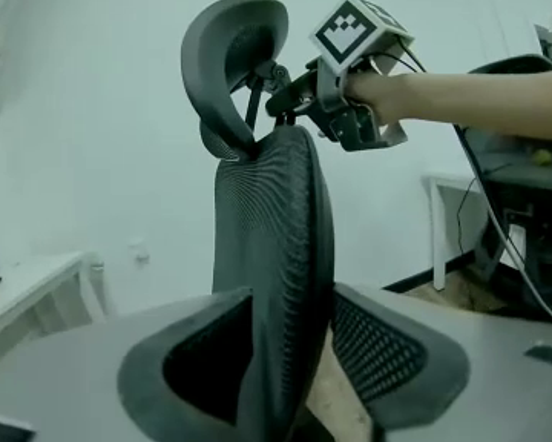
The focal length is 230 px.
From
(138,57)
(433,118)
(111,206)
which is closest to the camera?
(433,118)

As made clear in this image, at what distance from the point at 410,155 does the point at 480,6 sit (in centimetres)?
143.0

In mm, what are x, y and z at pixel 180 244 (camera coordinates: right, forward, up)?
(-474, 1129, -128)

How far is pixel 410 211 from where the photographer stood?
117.4 cm

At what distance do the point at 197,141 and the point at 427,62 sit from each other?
1363 millimetres

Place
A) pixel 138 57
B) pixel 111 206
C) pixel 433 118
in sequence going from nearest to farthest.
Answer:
pixel 433 118 → pixel 138 57 → pixel 111 206

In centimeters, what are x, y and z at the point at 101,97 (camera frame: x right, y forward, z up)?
(-87.5, 88.4, 56.1)

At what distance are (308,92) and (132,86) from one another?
1087 mm

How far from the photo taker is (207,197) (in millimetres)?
1076

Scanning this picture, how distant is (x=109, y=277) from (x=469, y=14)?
2.85 meters

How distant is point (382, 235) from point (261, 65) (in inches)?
44.93

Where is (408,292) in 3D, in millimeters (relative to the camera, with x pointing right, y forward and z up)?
(783, 1286, -457)

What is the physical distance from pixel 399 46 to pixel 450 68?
142.1 cm

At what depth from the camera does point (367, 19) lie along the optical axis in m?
0.15

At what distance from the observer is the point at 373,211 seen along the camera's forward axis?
3.777 ft

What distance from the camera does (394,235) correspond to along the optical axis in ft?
3.95

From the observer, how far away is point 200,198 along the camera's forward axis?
1074 millimetres

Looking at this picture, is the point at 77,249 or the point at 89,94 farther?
the point at 77,249

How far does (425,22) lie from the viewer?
2.945 ft

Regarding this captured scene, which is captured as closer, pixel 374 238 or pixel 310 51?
pixel 310 51

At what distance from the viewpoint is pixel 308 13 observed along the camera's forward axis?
2.814 ft

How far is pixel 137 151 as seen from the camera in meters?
0.98

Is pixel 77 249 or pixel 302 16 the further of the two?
pixel 77 249
